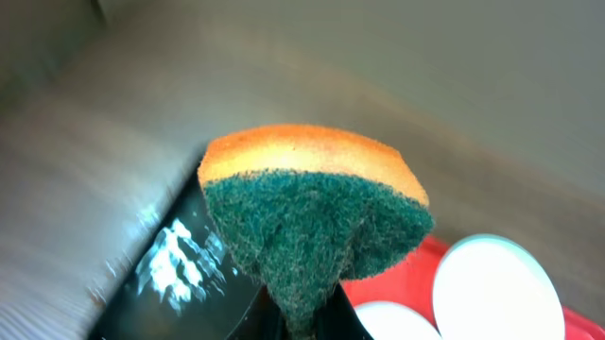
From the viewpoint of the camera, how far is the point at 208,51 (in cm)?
53.5

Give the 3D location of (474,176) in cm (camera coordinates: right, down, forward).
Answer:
(29.3, 0.9, 52.3)

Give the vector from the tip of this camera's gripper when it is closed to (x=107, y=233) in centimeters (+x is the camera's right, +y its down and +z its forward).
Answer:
(-24.8, 4.6, 29.2)

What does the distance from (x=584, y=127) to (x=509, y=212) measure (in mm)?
163

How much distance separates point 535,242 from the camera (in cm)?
49.2

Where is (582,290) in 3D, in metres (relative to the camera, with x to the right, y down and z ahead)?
(0.433, 0.185, 0.471)

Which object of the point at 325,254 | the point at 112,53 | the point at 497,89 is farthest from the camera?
the point at 112,53

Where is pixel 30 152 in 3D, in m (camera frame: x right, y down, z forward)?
(-0.370, -0.025, 0.412)

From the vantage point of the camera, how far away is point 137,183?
0.419 m

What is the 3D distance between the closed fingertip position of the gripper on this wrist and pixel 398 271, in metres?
0.378

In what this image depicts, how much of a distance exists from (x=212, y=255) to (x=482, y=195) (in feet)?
1.438

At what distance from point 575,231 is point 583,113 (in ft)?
0.691

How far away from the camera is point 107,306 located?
1.159 ft

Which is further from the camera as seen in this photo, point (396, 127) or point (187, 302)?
point (396, 127)

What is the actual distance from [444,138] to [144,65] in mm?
528

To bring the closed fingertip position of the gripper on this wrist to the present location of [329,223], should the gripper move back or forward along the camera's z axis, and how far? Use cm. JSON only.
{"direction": "back", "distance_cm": 3.2}

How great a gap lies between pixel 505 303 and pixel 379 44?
0.422 metres

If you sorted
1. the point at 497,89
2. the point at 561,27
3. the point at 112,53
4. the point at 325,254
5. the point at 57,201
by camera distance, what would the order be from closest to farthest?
the point at 325,254 < the point at 561,27 < the point at 57,201 < the point at 497,89 < the point at 112,53

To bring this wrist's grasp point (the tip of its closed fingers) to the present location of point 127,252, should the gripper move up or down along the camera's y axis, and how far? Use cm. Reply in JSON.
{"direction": "down", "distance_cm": 6.9}

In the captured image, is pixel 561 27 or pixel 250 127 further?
pixel 250 127

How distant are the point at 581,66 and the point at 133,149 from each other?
1.980 ft

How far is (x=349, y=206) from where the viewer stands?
63mm

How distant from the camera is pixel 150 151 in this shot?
0.442 m

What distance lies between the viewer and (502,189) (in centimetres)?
52.3

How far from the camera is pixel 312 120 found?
1.683 ft

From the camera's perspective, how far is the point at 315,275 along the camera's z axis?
6.2 centimetres

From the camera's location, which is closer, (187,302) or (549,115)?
(187,302)
